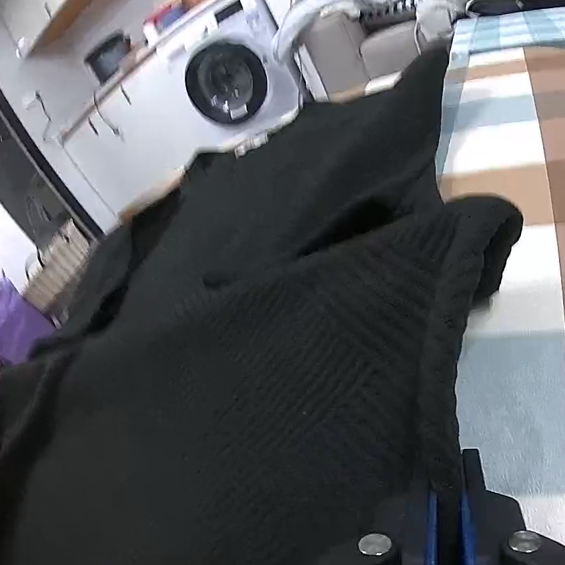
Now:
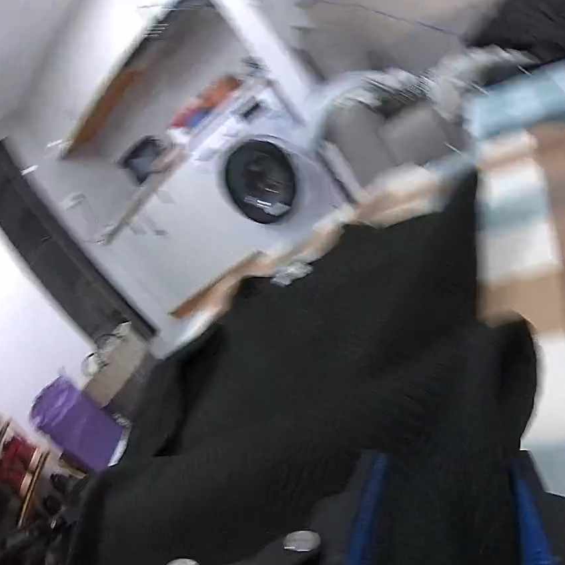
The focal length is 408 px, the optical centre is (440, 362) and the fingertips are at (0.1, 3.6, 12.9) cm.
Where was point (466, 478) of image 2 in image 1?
[429, 354]
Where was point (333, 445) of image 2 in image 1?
[285, 303]
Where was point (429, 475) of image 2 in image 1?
[391, 345]
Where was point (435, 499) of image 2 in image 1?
[393, 371]
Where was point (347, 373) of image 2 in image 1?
[295, 242]
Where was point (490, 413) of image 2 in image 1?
[467, 287]
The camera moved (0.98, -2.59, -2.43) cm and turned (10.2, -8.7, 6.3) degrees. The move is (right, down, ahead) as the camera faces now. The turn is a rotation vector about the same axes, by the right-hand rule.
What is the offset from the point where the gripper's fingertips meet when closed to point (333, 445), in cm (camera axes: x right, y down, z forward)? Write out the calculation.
In image 1: (285, 303)
Lens distortion: too large to triangulate
Depth ≈ 19.1 cm
Right of the camera ≈ -5.2 cm
Down from the camera ≈ 4.0 cm
Offset = (right, down, depth) - fingertips = (-5.2, 4.0, 19.1) - (0.1, 3.6, 12.9) = (-5.3, 0.4, 6.2) cm
Between the fingers? no
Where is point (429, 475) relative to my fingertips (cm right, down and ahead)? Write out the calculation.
In image 1: (391, 345)
Lens distortion: small
Corrected for the turn = (391, 345) rotated by (-10.2, 8.7, -6.3) degrees = (456, 420)
Disparity in y = 420 - 475 = -55 px
Pixels from centre = 420 - 362 = 58 px
Depth = (focal length · move down - pixels from centre · move ahead) / disparity = (408 · (-2.59) - 58 · (-2.43)) / (-55) = (-1056.72 - (-140.94)) / (-55) = -915.78 / (-55) = 16.7 cm
Right of the camera ≈ -0.5 cm
Down from the camera ≈ 4.8 cm
Offset = (right, down, depth) - fingertips = (-0.5, 4.8, 16.7) - (0.1, 3.6, 12.9) = (-0.6, 1.2, 3.8) cm
Between the fingers? no
